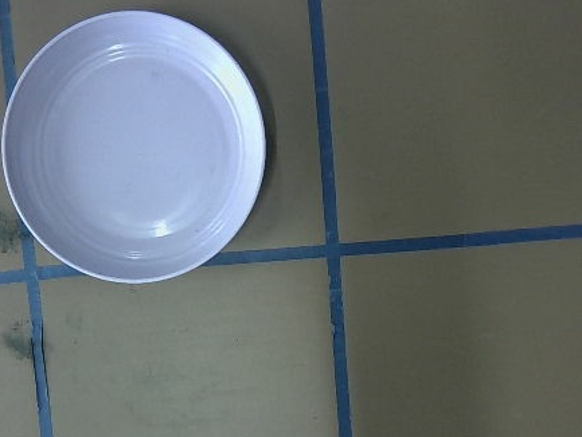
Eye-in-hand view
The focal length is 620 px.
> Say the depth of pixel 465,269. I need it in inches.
18.7 in, roughly.
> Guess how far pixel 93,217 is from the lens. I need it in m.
I'd estimate 0.478 m.
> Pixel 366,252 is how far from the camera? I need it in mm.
Its depth is about 478 mm.
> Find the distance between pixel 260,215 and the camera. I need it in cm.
I'd estimate 47.9 cm.
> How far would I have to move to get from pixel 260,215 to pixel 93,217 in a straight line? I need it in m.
Somewhere around 0.131 m.
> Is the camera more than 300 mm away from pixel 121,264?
yes
